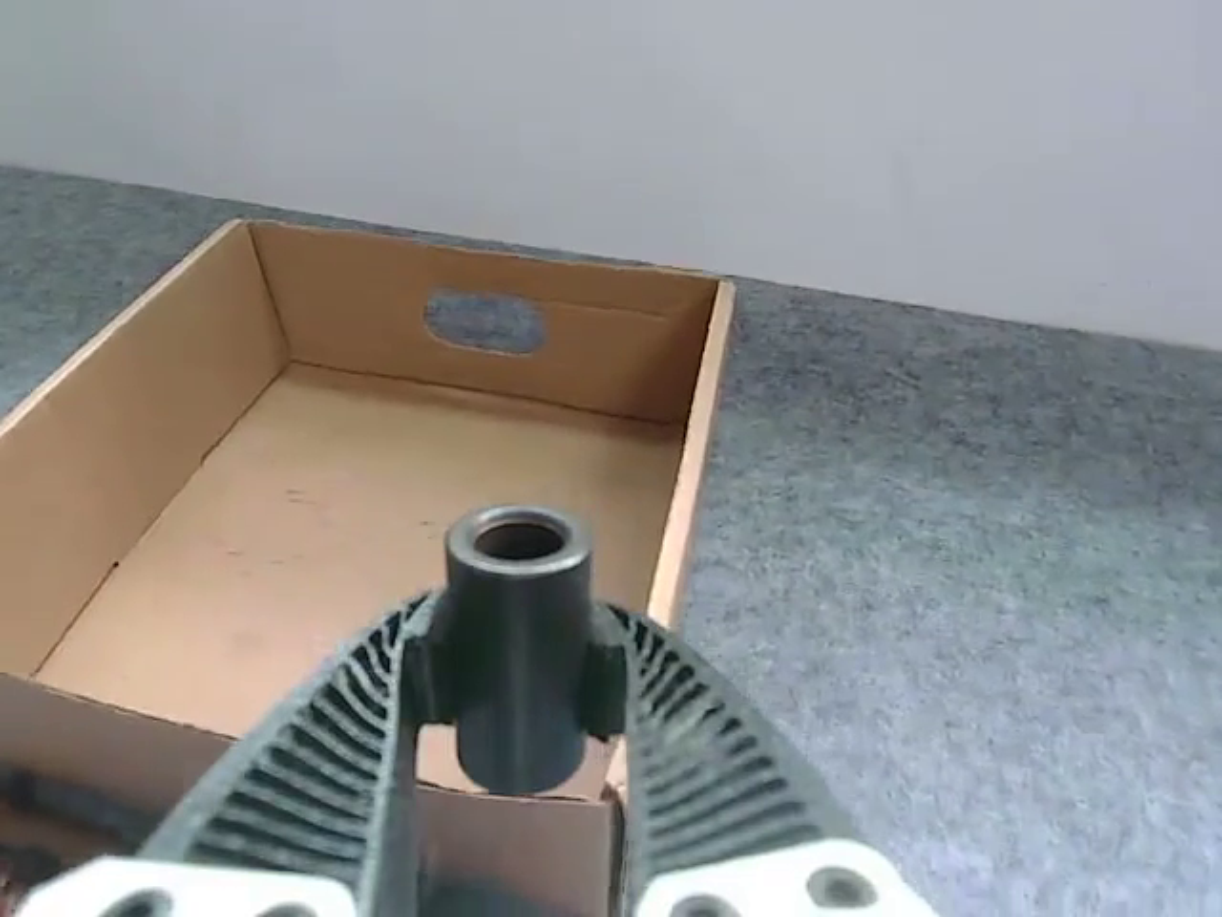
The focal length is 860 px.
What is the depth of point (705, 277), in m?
0.30
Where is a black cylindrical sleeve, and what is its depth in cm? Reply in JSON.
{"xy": [518, 575], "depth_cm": 10.4}
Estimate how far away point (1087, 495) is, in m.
0.31
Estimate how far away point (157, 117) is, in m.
0.46
